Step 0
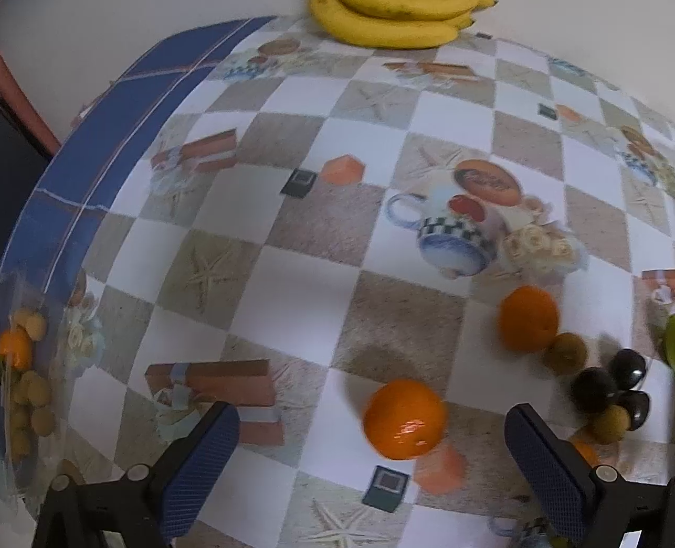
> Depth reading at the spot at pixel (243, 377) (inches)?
I'd estimate 7.0 in.
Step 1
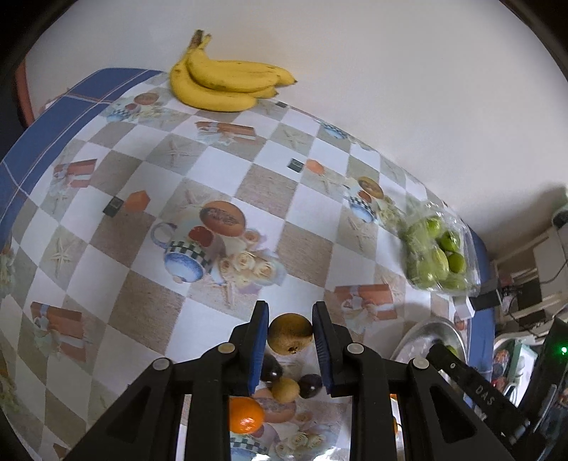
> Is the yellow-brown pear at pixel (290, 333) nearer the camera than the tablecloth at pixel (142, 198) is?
Yes
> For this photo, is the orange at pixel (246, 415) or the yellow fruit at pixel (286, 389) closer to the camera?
It looks like the orange is nearer.
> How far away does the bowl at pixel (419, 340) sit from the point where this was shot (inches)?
About 10.1 in from the camera.
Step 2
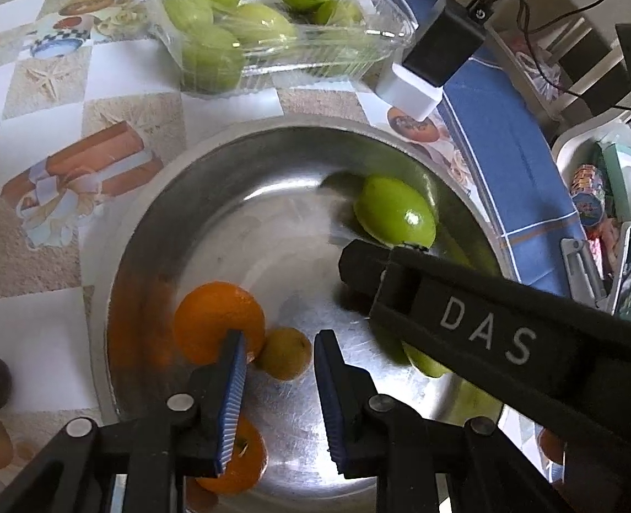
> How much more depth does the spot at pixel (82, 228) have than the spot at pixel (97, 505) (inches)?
The gap is 4.1 in.
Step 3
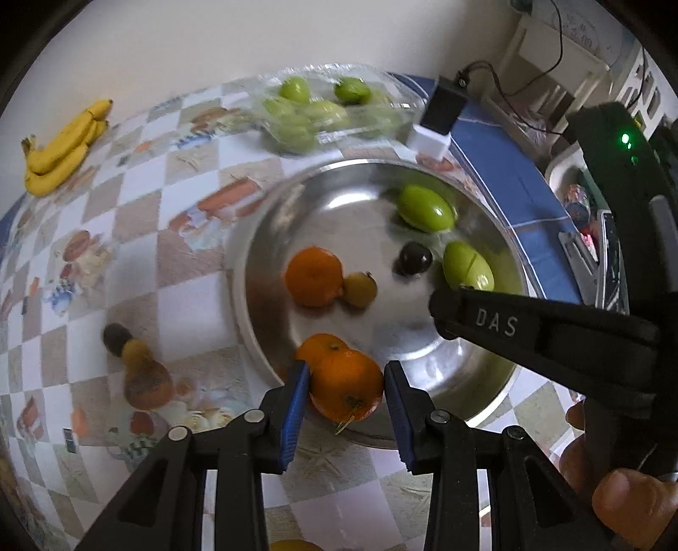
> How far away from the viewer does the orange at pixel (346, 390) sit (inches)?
Roughly 4.4 in from the viewpoint.
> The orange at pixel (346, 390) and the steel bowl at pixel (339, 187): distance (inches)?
That's roughly 6.9 in.
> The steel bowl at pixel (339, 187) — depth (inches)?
8.5 in, roughly.
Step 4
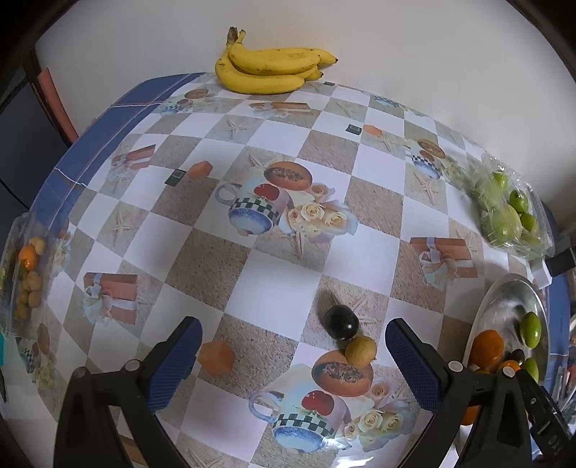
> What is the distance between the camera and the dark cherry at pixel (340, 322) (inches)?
Close to 6.1 in.
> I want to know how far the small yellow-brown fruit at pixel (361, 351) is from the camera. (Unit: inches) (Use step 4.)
Somewhere near 5.8 in.
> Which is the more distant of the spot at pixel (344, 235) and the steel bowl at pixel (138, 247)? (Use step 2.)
That would be the spot at pixel (344, 235).
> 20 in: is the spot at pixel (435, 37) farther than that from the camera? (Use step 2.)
No
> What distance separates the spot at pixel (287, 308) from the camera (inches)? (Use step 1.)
That's 8.6 in.
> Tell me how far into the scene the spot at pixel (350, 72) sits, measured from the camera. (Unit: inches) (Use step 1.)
Around 10.9 in.
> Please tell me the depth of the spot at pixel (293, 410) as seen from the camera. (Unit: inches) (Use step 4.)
5.7 in from the camera.
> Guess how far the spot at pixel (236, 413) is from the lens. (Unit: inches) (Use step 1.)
I'd estimate 5.4 in.
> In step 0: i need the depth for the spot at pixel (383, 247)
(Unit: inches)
Around 7.9 in.
